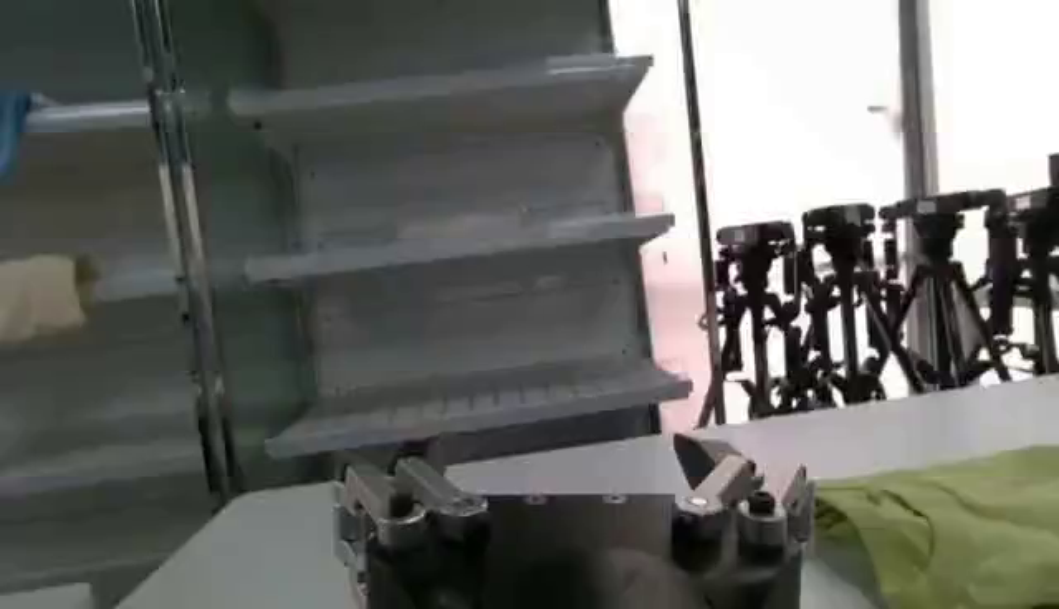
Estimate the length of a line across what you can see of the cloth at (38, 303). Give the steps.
Actual size ≈ 15.1 cm
Endpoints: (32, 258), (43, 335)
Size in the image = √((43 - 32)² + (335 - 258)²) = 78 px
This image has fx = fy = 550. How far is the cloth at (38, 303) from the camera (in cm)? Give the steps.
Distance = focal length · actual size / size in the image = 550 · 15.1 / 78 = 106.5 cm
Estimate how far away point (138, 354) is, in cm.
139.9
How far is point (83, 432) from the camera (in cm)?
132.3
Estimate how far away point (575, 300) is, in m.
1.514
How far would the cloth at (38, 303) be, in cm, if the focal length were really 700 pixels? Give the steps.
Distance = focal length · actual size / size in the image = 700 · 15.1 / 78 = 135.5 cm
